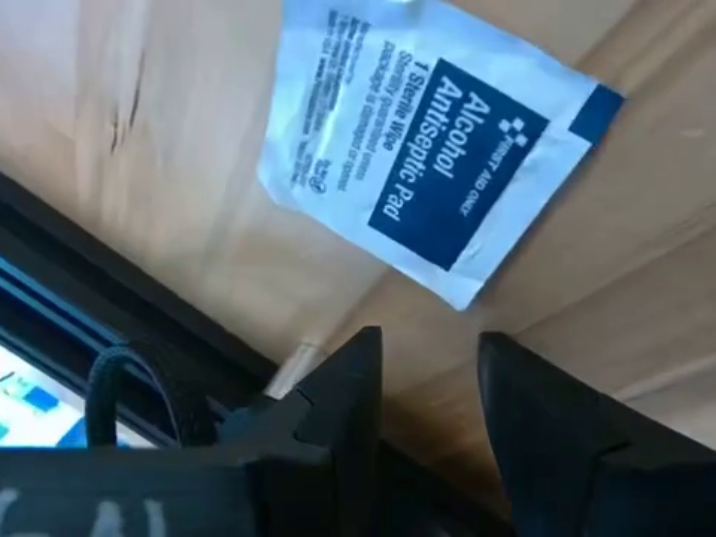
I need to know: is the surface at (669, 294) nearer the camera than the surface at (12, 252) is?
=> Yes.
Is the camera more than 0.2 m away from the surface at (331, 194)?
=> No.
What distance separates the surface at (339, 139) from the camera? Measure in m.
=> 0.084 m.
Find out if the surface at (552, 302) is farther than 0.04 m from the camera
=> Yes.
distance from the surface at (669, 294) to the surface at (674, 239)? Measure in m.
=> 0.011 m.
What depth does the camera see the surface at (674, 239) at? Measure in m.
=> 0.068 m.
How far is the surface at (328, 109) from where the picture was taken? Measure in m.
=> 0.081 m.
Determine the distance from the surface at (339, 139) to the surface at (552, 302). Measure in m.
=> 0.048 m.
